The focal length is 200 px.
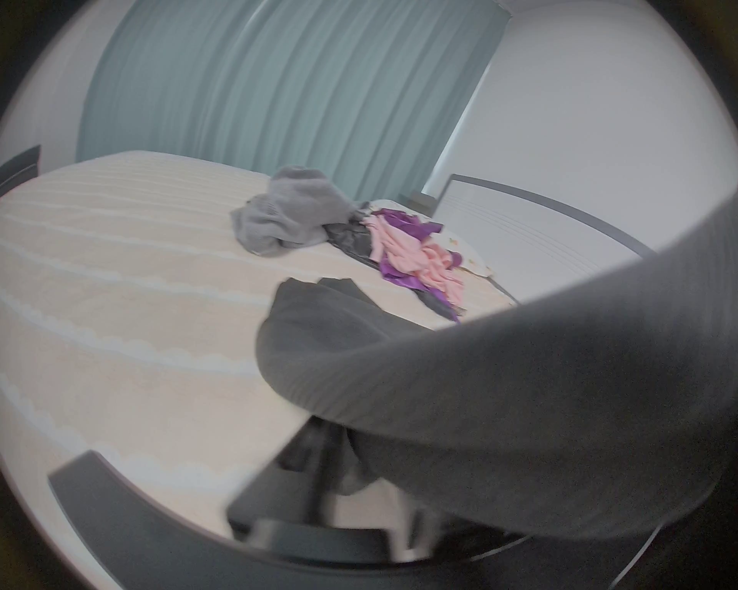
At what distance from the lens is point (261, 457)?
0.279 feet

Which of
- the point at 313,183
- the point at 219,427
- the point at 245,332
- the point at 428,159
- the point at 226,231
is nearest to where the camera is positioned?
the point at 219,427

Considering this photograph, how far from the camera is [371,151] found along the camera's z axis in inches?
48.56

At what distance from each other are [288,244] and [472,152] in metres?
1.383

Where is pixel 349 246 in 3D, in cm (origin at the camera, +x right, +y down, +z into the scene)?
(-3.8, -9.8, 39.2)

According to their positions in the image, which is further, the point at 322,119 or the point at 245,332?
the point at 322,119

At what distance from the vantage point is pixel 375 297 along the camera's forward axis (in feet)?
0.966

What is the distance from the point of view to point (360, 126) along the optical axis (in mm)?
1111

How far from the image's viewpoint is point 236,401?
0.105 meters

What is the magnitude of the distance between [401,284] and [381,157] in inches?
53.92

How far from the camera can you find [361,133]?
1142 millimetres

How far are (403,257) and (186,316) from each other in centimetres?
33.7

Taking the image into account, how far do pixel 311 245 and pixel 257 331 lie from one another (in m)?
0.232

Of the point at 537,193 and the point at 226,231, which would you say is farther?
the point at 537,193

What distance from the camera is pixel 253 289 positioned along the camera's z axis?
195 millimetres

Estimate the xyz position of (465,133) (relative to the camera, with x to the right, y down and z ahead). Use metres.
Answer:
(0.708, -1.181, 1.113)

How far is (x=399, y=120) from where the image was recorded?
113.7cm

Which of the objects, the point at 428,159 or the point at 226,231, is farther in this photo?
the point at 428,159

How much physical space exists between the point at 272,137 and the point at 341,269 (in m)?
1.352

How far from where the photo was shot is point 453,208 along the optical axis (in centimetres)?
109.4

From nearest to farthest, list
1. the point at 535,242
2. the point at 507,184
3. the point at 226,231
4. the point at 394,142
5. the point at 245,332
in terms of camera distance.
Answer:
the point at 245,332 < the point at 226,231 < the point at 535,242 < the point at 507,184 < the point at 394,142

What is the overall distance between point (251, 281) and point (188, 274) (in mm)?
71

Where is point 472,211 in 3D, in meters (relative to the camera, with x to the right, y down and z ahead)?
(0.565, -0.454, 0.956)
